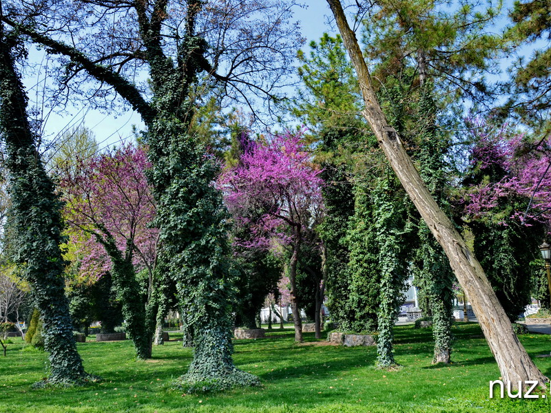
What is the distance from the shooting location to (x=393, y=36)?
1084 cm

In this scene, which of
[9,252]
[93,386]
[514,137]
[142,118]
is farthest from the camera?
[514,137]

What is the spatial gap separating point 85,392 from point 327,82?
17764 millimetres

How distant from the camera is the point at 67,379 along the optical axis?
9502 millimetres

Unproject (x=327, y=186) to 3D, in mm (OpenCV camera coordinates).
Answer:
(2229, -840, 18394)

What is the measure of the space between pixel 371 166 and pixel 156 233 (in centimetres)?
1060

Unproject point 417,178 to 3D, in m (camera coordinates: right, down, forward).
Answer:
(2.53, -0.50, 7.63)

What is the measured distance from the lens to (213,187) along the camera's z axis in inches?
395

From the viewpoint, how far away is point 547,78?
11099 millimetres

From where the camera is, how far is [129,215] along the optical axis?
17547 millimetres

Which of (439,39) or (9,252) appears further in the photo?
(9,252)

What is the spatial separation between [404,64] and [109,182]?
11.8m

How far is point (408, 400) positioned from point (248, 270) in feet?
45.7

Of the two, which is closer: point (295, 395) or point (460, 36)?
point (295, 395)

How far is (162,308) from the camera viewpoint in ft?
46.7

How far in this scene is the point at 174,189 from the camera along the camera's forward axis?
380 inches

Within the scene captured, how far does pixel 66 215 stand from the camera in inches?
683

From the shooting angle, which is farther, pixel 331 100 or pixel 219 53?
pixel 331 100

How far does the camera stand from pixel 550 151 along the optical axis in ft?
49.3

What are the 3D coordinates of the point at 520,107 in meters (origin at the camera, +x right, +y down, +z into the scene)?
(6.40, -2.60, 11.08)

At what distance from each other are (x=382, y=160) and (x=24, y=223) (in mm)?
8759

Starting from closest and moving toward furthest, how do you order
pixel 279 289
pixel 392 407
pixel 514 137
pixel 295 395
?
pixel 392 407 → pixel 295 395 → pixel 514 137 → pixel 279 289

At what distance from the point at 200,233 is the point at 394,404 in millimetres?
5231
